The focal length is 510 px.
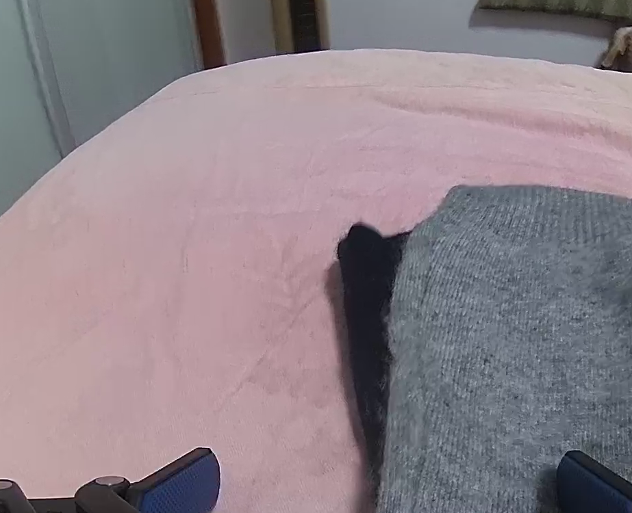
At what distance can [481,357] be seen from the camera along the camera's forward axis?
160 millimetres

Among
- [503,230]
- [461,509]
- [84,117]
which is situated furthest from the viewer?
[84,117]

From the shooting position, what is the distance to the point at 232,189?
31.6 cm

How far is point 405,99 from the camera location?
0.424m

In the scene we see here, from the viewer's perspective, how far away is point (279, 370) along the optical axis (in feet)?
0.595

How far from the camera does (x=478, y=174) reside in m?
0.291

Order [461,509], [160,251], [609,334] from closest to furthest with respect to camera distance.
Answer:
[461,509] < [609,334] < [160,251]

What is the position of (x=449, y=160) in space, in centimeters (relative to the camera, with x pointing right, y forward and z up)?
(8.3, 30.9, 6.3)

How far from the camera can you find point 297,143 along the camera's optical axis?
36.3 cm

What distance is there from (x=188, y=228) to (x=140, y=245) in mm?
30

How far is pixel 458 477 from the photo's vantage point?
0.122 metres

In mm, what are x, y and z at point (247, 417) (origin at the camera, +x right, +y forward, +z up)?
(-24, 166, -54)

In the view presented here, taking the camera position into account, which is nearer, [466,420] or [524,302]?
[466,420]

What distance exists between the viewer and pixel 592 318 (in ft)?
0.564

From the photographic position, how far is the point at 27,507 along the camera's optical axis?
7.8 centimetres

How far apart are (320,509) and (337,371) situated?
0.178 ft

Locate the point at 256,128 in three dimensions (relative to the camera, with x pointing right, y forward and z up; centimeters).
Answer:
(-5.0, 40.6, 10.6)

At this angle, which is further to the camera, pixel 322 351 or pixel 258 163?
pixel 258 163

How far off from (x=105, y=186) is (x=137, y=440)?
10.04 inches

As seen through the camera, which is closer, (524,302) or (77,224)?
(524,302)

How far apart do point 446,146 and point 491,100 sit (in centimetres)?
11.4

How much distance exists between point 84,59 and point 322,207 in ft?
2.800
